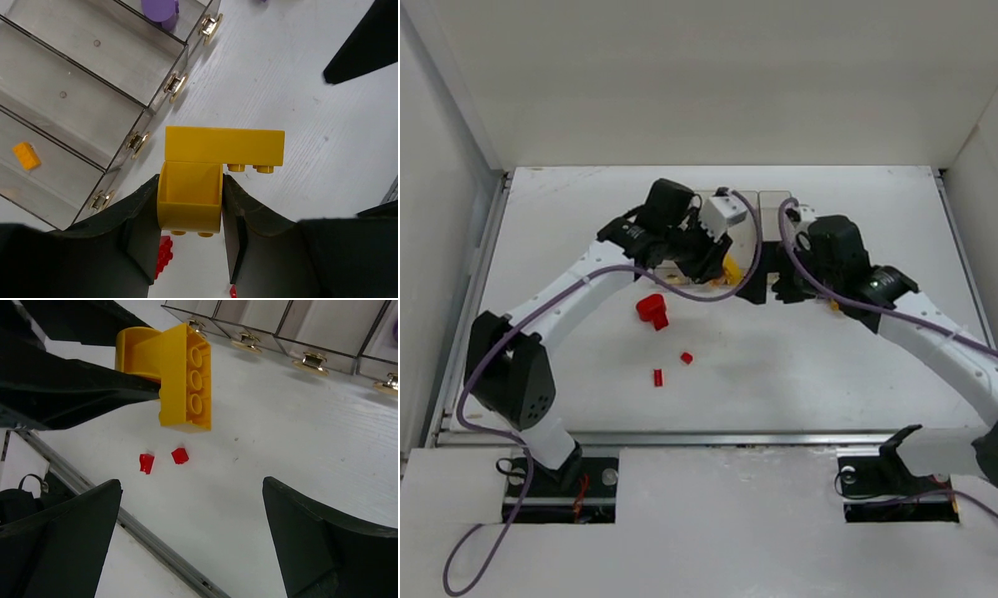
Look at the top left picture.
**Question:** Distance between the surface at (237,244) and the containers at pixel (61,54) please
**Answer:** about 33.5cm

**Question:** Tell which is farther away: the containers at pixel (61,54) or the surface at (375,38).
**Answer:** the containers at pixel (61,54)

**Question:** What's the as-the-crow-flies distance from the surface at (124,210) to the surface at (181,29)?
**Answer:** about 28.9cm

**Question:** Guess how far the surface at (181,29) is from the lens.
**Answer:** about 31.9cm

